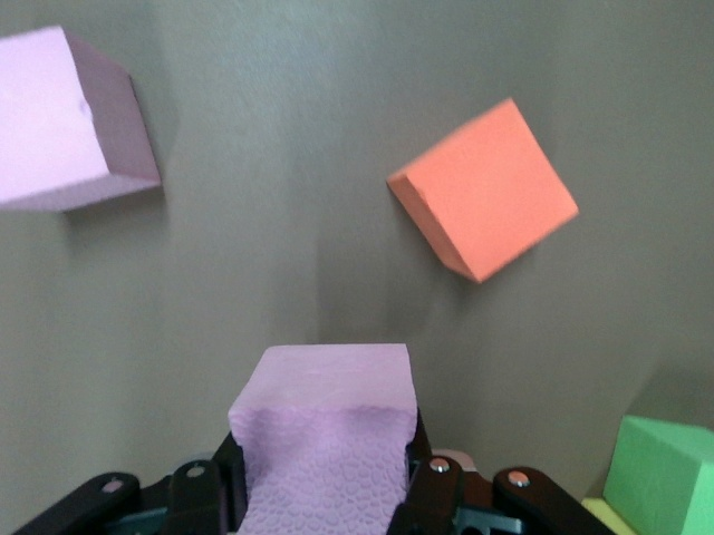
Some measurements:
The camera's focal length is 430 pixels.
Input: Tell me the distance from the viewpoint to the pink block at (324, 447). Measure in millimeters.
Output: 128 mm
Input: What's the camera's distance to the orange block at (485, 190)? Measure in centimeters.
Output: 19.6 cm
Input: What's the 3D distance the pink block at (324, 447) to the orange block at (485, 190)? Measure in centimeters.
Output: 13.1 cm
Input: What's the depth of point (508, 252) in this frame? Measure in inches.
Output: 7.9 in
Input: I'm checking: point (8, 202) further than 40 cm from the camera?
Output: nope
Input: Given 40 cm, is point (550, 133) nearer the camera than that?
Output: yep
